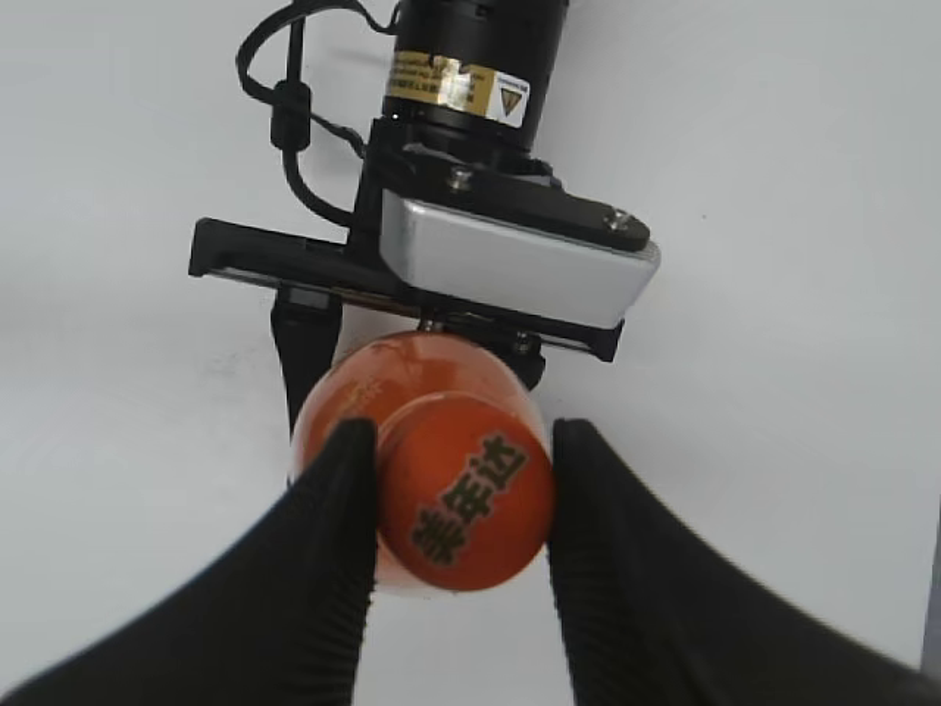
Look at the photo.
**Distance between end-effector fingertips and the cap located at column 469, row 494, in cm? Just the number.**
1.3

